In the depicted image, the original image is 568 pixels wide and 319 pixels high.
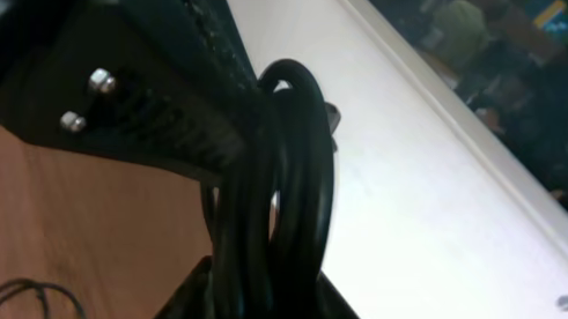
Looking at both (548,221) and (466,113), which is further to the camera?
(466,113)

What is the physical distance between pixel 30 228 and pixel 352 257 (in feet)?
1.638

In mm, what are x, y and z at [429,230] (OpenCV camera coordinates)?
(220, 108, 586)

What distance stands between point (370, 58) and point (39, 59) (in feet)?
1.991

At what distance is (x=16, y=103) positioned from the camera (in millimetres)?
90

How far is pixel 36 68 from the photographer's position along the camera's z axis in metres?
0.082

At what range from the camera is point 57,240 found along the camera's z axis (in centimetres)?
47.5

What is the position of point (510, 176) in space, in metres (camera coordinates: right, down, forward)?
(0.307, 0.022, 0.526)

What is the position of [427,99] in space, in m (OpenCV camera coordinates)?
(0.217, -0.091, 0.581)

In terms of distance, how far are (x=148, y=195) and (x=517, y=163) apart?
554 millimetres

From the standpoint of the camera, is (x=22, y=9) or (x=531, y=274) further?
(x=531, y=274)

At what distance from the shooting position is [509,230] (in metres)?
0.518

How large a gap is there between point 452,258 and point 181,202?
0.436m

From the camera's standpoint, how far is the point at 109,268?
0.497 meters

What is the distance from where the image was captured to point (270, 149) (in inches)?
3.66

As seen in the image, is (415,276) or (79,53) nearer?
(79,53)

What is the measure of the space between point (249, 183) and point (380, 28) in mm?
618

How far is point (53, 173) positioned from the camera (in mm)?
529

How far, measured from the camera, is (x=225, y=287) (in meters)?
0.073

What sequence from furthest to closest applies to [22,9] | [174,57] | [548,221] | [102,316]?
[548,221] > [102,316] > [174,57] > [22,9]

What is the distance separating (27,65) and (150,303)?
49.1 centimetres

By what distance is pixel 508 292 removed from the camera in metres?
0.522

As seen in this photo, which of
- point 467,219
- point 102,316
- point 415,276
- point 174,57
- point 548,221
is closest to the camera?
point 174,57
